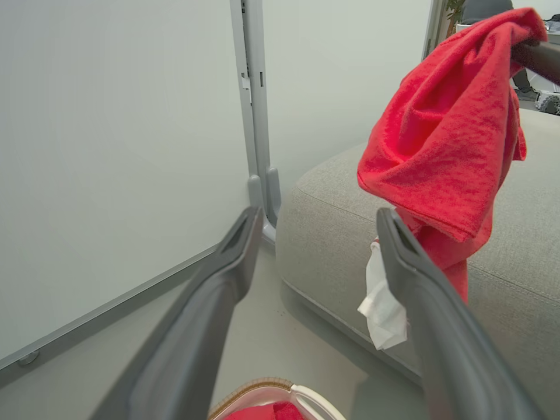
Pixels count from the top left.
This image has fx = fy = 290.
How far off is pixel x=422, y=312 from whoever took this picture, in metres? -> 0.069m
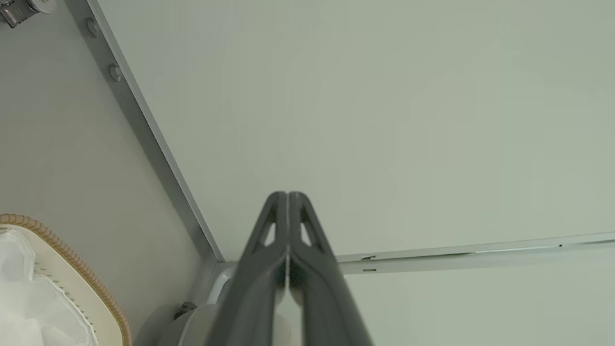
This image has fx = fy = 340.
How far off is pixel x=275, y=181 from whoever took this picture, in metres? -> 0.767m
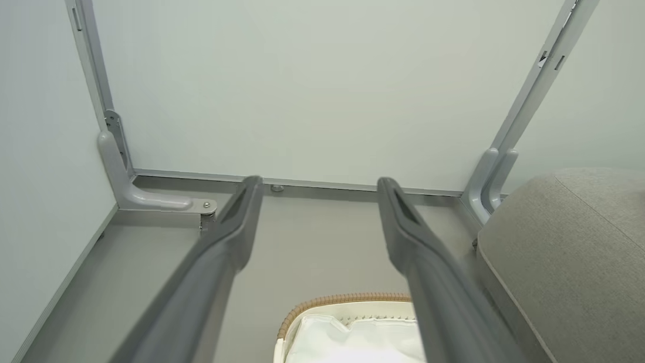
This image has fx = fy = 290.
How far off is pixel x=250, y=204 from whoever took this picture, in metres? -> 0.090m
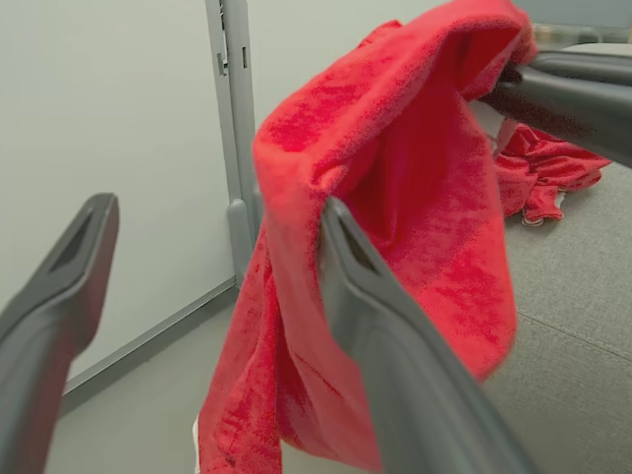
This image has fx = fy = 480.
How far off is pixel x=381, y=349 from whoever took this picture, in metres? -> 0.080m
